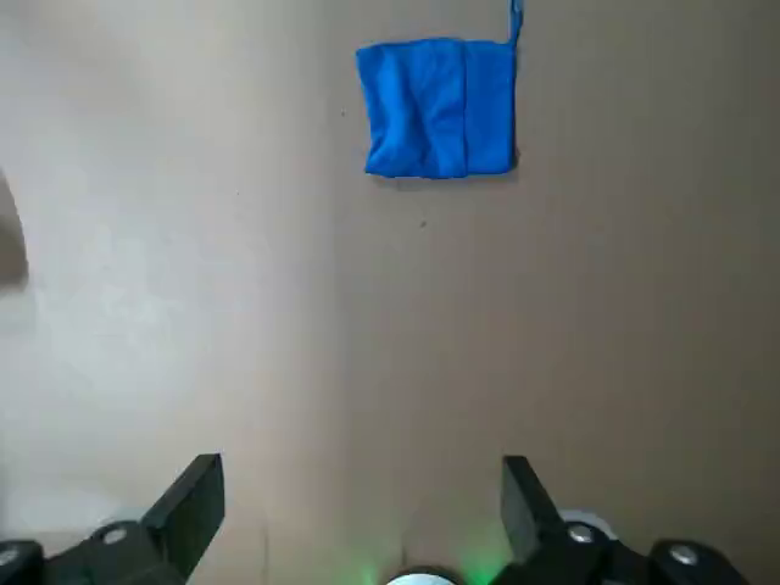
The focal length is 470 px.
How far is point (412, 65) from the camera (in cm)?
51.9
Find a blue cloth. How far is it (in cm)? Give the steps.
Pixel: (440, 94)
Edges: (364, 99), (513, 86)
Size in pixels = √((513 - 364)² + (99 - 86)²) = 150 px
Physical size ≈ 16.7 cm
Depth = focal length · physical size / size in pixels = 470 · 16.7 / 150 = 52.3 cm
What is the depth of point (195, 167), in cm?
56.1
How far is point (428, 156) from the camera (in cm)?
54.2
